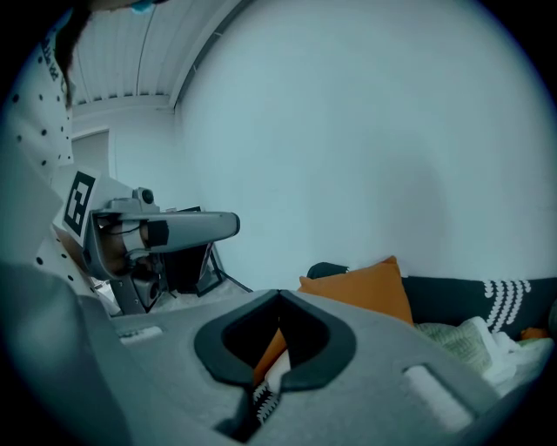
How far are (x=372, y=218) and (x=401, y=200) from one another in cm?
11.5

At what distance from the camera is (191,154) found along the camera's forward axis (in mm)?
1300

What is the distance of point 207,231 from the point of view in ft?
0.320

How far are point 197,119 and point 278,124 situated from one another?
114.7cm

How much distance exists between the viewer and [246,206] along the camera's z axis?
85.1 centimetres

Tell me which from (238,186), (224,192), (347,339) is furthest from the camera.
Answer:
(224,192)

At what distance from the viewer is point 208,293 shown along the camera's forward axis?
1341 mm

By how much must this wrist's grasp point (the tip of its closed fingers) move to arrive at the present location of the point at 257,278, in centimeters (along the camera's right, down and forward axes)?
(-19.5, 41.1, 95.7)

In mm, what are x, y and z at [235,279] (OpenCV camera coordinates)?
(-530, 644, 1421)

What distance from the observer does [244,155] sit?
729mm

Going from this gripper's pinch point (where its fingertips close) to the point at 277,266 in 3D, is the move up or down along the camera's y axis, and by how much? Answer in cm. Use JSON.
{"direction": "down", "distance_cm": 22.9}

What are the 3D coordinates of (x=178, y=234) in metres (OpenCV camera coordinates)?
(-0.077, 0.008, 0.085)

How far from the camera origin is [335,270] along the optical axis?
0.533 metres

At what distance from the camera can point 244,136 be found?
0.679 meters

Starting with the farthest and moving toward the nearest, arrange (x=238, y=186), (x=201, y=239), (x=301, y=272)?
(x=238, y=186)
(x=301, y=272)
(x=201, y=239)

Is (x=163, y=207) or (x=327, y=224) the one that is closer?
(x=327, y=224)

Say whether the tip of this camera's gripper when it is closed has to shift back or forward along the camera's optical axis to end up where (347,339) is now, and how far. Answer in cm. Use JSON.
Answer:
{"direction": "back", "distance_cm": 6.4}

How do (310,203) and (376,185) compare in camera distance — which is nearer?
(376,185)

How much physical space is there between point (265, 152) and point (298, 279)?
732mm

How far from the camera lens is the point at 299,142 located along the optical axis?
19.66 inches

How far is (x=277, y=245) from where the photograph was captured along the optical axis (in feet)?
2.534

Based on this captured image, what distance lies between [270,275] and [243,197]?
58.6 cm

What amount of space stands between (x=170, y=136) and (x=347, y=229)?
7.900 ft

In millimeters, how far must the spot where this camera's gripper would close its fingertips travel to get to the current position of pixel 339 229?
470

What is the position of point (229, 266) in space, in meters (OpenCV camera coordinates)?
(-0.591, 0.484, 1.410)

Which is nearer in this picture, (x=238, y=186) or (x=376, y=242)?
(x=376, y=242)

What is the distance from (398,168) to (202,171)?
1502 mm
